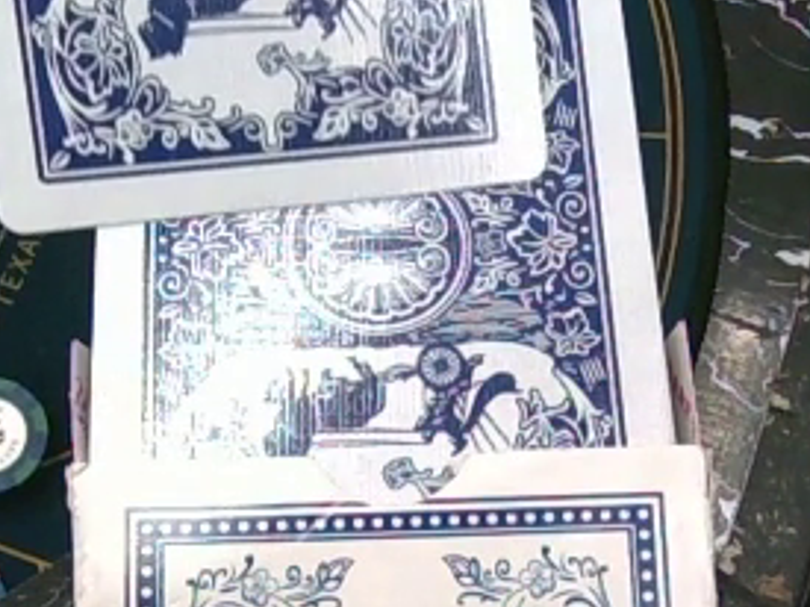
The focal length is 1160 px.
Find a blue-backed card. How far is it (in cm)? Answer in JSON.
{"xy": [387, 337], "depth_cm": 12.7}
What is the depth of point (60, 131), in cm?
12.8
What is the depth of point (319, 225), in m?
0.130
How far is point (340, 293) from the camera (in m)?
0.128
